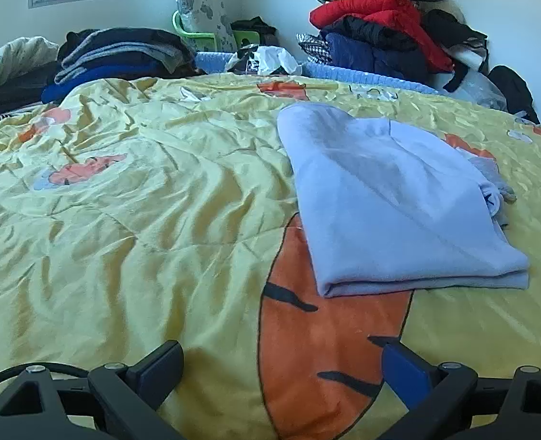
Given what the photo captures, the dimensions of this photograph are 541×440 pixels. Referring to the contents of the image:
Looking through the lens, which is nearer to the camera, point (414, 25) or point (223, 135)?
point (223, 135)

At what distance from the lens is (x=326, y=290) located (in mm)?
187

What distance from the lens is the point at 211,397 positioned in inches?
5.21

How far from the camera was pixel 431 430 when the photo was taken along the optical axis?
2.32 inches

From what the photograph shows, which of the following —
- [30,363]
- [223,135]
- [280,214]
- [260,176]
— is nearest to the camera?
[30,363]

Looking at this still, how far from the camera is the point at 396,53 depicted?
4.584 ft

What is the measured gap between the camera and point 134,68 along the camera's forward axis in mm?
616

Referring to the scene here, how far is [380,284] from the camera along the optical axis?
190mm

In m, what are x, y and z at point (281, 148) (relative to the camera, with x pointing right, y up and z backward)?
(0.011, 0.074, -0.362)

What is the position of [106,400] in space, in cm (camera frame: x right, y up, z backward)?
(-3.9, -4.1, -7.0)

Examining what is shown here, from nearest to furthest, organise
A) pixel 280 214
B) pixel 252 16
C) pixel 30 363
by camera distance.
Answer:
pixel 30 363
pixel 280 214
pixel 252 16

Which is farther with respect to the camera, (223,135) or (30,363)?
(223,135)

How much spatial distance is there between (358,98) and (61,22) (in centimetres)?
188.1

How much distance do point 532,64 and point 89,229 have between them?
228.2 centimetres

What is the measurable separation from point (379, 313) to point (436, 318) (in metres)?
0.033

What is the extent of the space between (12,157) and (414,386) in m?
0.440

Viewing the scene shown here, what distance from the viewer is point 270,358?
15.1cm

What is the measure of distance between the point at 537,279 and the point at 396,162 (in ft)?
0.500

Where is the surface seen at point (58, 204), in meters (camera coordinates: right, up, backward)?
(-0.172, 0.017, -0.255)

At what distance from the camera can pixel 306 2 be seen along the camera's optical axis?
88.11 inches

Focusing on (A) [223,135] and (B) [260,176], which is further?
(A) [223,135]

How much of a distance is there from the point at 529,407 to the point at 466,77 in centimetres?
186.7

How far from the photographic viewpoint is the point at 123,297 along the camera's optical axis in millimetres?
176
